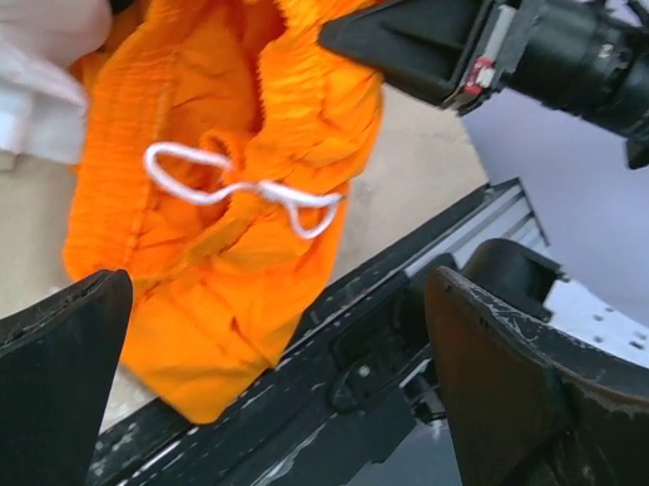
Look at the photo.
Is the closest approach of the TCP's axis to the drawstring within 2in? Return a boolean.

False

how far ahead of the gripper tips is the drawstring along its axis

5in

